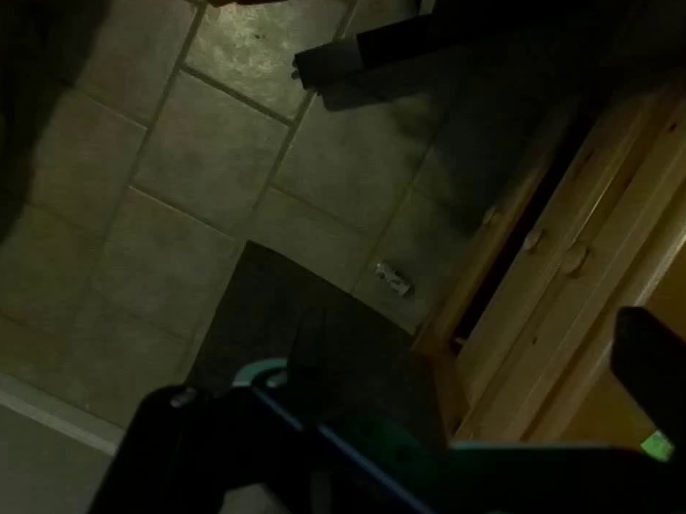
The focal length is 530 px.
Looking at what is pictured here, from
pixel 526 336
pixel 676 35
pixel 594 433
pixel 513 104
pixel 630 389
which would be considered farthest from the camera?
pixel 513 104

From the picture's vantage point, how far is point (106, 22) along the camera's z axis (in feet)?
4.181

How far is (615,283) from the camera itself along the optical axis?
1.621ft

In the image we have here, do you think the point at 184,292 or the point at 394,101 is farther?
the point at 184,292

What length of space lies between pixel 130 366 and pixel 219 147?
2.021 ft

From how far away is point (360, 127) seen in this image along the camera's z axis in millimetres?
1271

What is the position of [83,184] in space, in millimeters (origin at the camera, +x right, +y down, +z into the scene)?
(-635, -179, 1345)

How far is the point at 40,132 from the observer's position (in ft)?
4.370

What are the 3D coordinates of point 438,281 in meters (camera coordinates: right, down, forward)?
(0.238, 0.061, 1.315)

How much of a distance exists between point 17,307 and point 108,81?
0.624 metres

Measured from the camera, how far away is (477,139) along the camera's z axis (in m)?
1.251

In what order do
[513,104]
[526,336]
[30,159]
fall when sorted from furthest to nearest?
[30,159]
[513,104]
[526,336]

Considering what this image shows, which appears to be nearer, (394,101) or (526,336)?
(526,336)

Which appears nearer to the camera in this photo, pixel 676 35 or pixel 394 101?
pixel 676 35

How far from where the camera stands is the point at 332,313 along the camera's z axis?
1.334 meters

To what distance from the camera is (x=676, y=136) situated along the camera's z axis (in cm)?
54.7

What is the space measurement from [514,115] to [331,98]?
1.416 feet

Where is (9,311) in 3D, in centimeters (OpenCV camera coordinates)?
(-85.4, 14.0, 141.8)

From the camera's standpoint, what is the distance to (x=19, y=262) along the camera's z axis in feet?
4.572

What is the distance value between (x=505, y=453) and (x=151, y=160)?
1.349 m

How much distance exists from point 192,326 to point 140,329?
13.4 centimetres

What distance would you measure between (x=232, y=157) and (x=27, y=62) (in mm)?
524

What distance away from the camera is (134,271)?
4.502 feet
